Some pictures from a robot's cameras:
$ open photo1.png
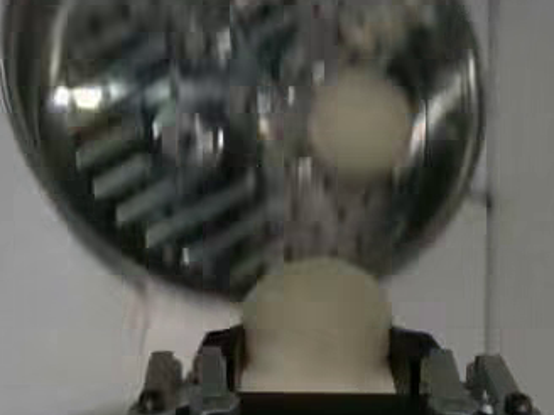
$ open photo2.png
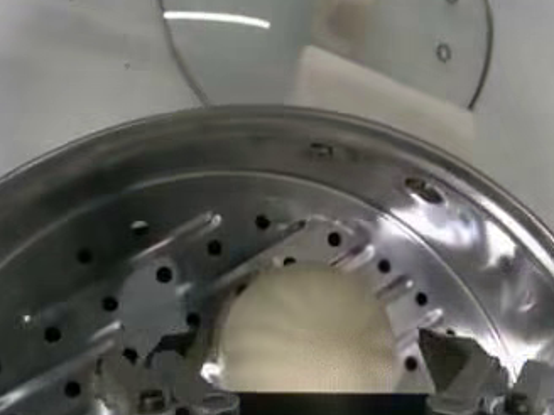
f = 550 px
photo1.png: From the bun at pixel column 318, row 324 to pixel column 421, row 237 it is 15.5 cm.
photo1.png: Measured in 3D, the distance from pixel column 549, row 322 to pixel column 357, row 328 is 37.0 cm.
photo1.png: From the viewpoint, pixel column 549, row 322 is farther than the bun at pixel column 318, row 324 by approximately 29.1 cm.
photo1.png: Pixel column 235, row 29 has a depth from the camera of 40.5 cm.
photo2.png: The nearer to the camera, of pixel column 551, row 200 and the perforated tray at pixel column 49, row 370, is the perforated tray at pixel column 49, row 370.
